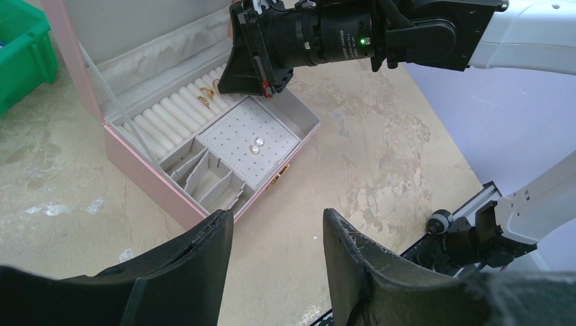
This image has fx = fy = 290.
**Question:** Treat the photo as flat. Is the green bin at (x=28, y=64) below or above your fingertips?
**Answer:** above

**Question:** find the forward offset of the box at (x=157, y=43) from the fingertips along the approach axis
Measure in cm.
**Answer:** 23.1 centimeters

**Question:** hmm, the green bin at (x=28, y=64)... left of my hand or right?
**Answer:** left

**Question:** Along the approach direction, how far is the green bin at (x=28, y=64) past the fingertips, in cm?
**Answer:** 21.7 centimeters

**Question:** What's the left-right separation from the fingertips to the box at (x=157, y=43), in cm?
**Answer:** left by 14.0 centimeters

